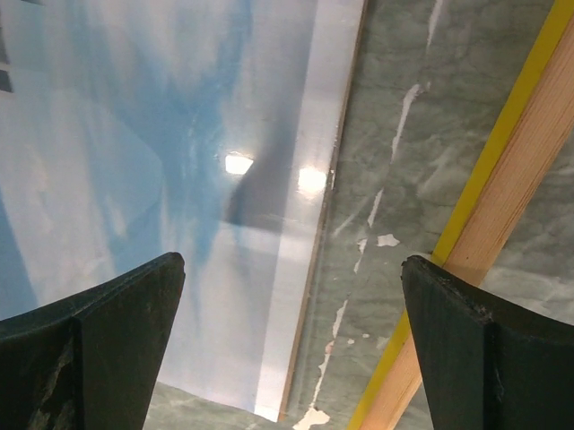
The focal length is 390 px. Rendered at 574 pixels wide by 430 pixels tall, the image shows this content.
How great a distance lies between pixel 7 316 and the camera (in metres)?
0.259

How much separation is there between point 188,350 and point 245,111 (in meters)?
0.144

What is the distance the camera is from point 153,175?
0.175 metres

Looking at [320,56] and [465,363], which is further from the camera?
[320,56]

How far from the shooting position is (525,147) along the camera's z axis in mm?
125

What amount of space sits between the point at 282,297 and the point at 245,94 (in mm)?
96

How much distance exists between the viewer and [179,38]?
144 mm

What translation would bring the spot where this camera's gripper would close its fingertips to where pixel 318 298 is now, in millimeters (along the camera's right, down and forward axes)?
(13, 22, 34)

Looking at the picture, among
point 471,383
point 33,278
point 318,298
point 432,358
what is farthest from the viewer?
point 33,278

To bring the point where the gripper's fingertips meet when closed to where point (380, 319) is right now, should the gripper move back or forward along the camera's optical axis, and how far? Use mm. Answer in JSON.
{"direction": "forward", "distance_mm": 30}

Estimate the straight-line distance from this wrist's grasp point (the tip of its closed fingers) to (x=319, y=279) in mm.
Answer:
34

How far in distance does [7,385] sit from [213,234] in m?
0.118

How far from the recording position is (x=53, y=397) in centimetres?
7.6

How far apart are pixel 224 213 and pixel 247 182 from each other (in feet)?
0.065

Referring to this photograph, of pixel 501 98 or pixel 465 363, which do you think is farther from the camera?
pixel 501 98

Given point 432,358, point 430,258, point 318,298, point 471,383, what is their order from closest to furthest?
point 471,383, point 432,358, point 430,258, point 318,298

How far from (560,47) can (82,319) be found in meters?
0.148

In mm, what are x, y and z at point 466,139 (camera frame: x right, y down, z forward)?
(63, -27, 133)

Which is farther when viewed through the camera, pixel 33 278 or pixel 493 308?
pixel 33 278

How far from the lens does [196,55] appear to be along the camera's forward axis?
0.145 meters

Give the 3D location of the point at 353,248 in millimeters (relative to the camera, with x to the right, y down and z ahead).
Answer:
(29, 14, 166)

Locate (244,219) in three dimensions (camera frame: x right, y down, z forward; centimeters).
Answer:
(-1.9, 0.2, 17.3)

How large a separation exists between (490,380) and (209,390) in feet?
0.646

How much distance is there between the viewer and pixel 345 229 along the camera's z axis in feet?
0.535

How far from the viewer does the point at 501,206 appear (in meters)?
0.134

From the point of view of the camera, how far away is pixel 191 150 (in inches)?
6.46

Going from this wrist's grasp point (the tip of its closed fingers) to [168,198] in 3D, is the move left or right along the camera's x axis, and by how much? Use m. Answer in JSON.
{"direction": "left", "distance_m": 0.056}
